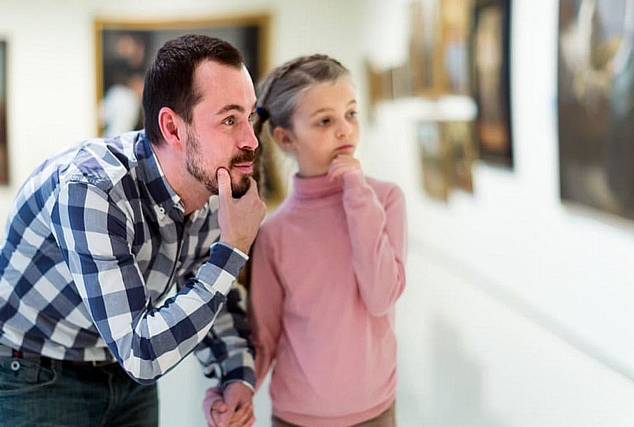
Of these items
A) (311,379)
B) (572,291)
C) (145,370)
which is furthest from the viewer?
(572,291)

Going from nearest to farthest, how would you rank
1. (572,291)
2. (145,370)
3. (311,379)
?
1. (145,370)
2. (311,379)
3. (572,291)

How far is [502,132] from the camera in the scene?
163cm

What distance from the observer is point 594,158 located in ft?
4.82

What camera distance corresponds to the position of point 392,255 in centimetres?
115

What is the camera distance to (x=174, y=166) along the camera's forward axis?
1078 mm

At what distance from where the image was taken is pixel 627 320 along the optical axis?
144 cm

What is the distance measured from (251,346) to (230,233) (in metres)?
0.27

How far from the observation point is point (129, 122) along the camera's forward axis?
1653 mm

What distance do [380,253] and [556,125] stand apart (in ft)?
2.04

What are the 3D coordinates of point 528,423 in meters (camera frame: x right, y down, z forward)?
(0.45, 0.45, 1.60)

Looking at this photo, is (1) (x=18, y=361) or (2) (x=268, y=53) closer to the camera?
(1) (x=18, y=361)

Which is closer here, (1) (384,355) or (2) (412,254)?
(1) (384,355)

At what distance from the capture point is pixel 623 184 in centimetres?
143

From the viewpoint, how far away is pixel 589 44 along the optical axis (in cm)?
144

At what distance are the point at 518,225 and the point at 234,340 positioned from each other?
0.73 meters

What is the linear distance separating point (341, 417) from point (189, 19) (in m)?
0.92

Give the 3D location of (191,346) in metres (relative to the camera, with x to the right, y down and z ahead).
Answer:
(-0.17, 0.18, 1.00)

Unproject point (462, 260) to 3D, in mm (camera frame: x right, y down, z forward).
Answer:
(331, 106, 1705)

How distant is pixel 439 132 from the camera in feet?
5.65

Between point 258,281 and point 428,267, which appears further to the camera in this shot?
point 428,267

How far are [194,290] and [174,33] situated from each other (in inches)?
32.1

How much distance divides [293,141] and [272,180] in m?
0.23
